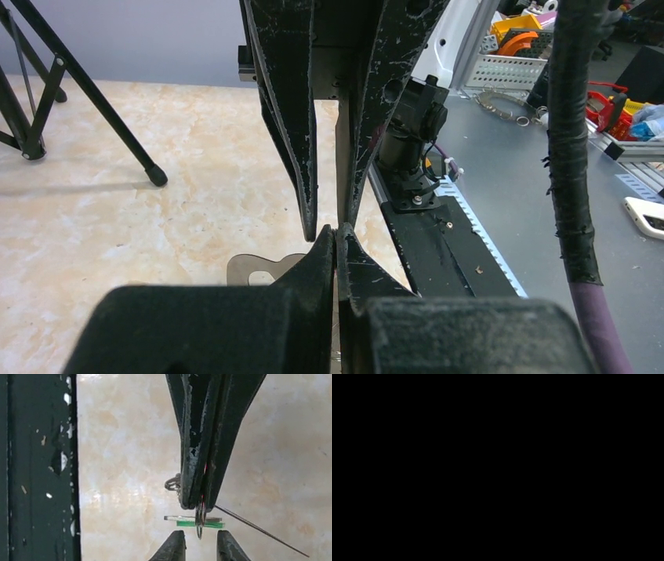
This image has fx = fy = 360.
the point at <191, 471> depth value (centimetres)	12
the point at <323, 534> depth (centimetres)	30
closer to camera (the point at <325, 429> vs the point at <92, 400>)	point at <325, 429>
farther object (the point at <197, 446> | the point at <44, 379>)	point at <44, 379>
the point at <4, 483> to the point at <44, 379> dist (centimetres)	11
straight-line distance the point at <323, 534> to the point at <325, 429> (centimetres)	10
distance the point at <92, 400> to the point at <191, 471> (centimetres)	26
